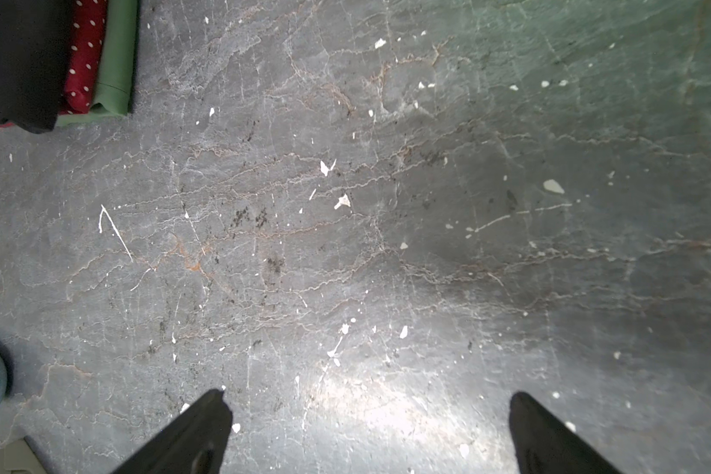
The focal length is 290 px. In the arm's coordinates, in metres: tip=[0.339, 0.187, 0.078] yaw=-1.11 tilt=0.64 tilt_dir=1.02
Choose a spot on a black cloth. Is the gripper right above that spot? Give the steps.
Black cloth: at (39, 39)
Going straight down, the gripper lands at: (418, 348)
Error right in the image ~ -0.260 m
Error up in the image ~ 0.191 m
Image right, in the arm's axes = (cos(yaw), sin(yaw)) = (cos(-1.11), sin(-1.11)) = (0.445, -0.896)
Image up, in the arm's axes = (-sin(yaw), cos(yaw)) = (0.896, 0.445)
Move = error right * image right + error up * image up = -0.260 * (0.445, -0.896) + 0.191 * (0.896, 0.445) = (0.055, 0.318) m
New position = tip + move = (0.339, 0.187) + (0.055, 0.318) = (0.394, 0.505) m
Distance to move = sqrt(0.055**2 + 0.318**2) = 0.323 m
Lined up (within 0.02 m)? 0.323 >= 0.02, so no
